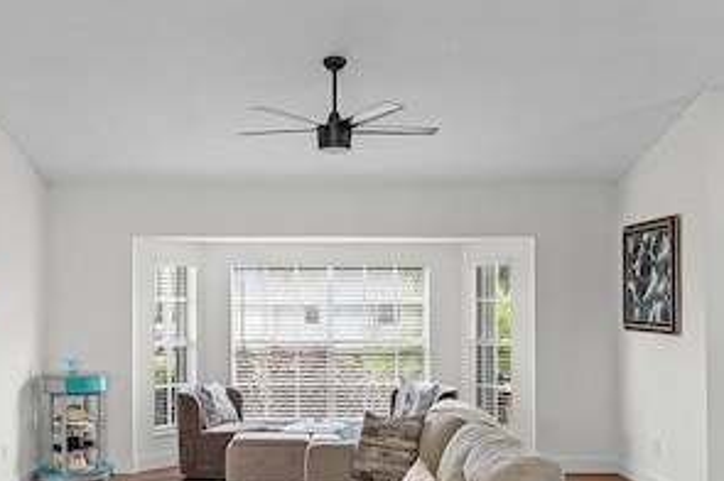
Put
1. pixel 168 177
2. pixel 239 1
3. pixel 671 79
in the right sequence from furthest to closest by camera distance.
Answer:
1. pixel 168 177
2. pixel 671 79
3. pixel 239 1

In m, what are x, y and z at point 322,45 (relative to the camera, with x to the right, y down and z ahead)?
(-0.23, -1.09, 5.70)

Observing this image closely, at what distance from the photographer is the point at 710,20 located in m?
5.55

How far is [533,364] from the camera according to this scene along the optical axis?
323 inches

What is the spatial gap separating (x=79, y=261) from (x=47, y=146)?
3.97ft

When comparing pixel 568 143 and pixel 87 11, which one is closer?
pixel 87 11

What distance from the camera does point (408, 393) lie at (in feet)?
26.4

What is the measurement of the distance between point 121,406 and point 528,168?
149 inches

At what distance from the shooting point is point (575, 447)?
817 centimetres

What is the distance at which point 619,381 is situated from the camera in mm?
8154

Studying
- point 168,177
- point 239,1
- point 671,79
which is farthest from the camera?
point 168,177

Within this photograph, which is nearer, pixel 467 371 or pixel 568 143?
pixel 568 143

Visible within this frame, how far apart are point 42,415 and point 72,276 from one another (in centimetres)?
116

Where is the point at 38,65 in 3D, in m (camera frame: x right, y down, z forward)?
(-1.92, -1.03, 5.91)

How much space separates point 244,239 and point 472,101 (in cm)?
269

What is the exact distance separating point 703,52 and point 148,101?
3392 mm

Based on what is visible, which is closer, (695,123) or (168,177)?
(695,123)

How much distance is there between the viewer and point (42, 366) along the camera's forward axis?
795 centimetres

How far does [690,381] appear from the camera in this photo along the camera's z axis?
6659 mm

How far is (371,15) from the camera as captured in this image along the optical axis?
5.40m

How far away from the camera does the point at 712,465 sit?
6344 millimetres

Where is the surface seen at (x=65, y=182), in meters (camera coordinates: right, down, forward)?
(-2.42, -0.47, 8.10)

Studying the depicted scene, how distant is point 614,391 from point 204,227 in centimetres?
362
